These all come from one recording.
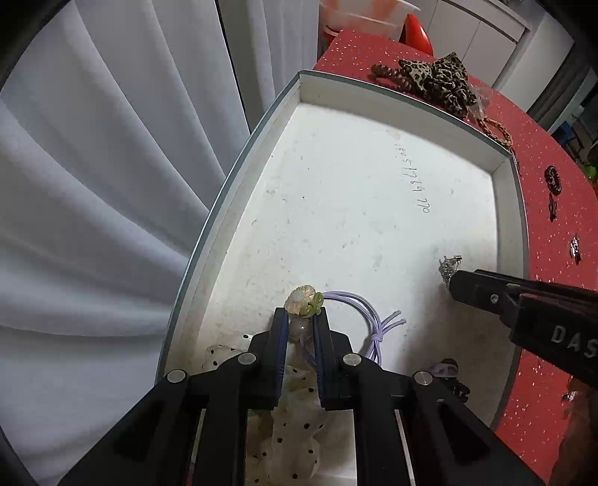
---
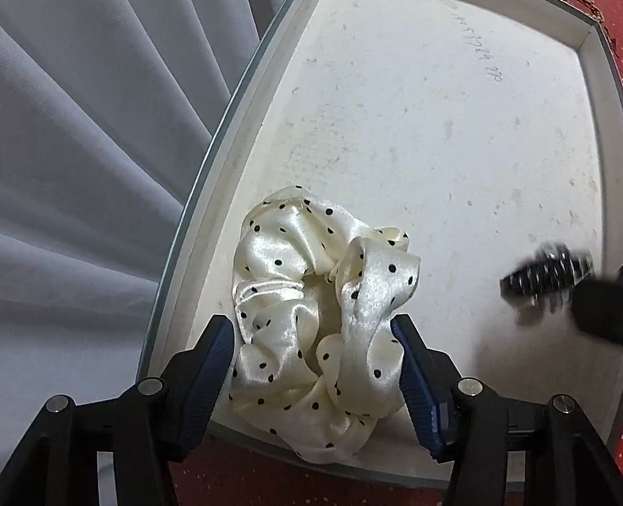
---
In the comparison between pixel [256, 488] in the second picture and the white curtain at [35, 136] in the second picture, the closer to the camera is pixel [256, 488] in the second picture.
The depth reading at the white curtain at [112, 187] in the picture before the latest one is 0.19 metres.
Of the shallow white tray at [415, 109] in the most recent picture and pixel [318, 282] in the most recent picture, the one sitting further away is the shallow white tray at [415, 109] in the most recent picture.
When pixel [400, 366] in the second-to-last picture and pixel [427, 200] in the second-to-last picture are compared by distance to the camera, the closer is pixel [400, 366] in the second-to-last picture.
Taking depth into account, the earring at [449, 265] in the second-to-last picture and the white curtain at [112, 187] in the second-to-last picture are 0.33 metres apart.
